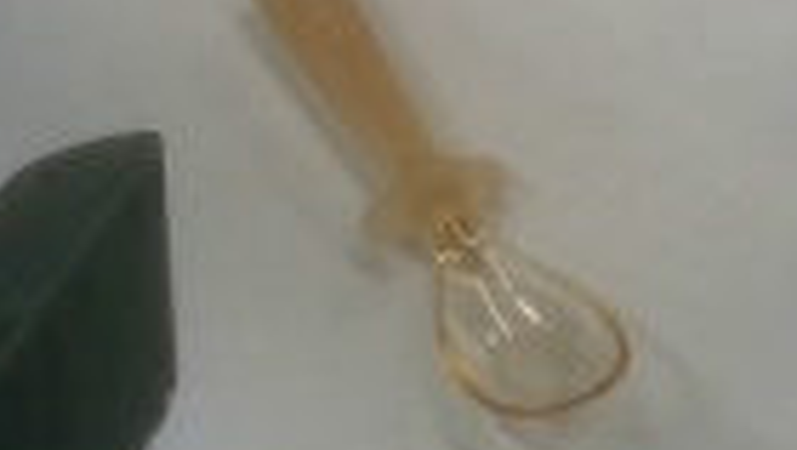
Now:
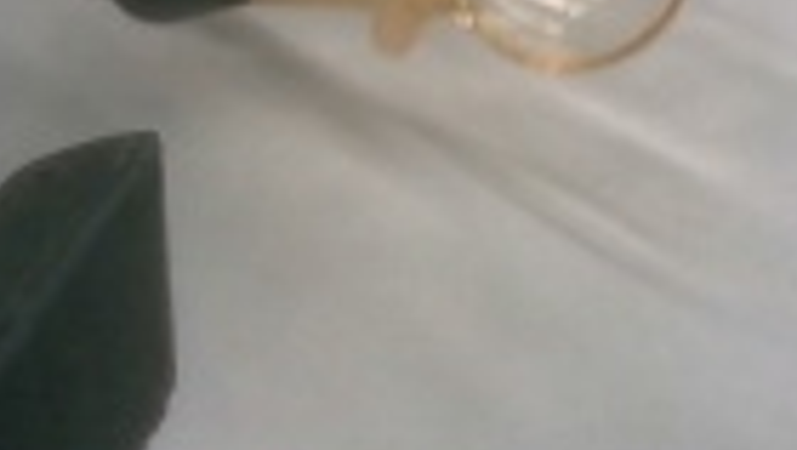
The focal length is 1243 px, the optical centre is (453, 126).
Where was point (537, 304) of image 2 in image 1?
[666, 324]
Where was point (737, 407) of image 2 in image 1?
out of view
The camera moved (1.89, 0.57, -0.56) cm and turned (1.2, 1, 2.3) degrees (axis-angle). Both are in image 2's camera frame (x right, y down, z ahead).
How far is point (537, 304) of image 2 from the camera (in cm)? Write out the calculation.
Match in image 1: (666, 324)
Lens distortion: small
Corrected for the turn = (666, 324) rotated by (-1.2, -1, -2.3) degrees = (653, 342)
Parallax in x = 653 - 537 = 116 px
Pixels from centre = 653 - 453 = 200 px
Depth = (focal length × move right - pixels from centre × move ahead) / parallax = (1243 × 1.89 - 200 × (-0.56)) / 116 = (2349.27 - (-112)) / 116 = 2461.27 / 116 = 21.2 cm
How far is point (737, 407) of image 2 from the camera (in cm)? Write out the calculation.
Match in image 1: out of view, so can't triangulate
Depth ≈ 19.6 cm
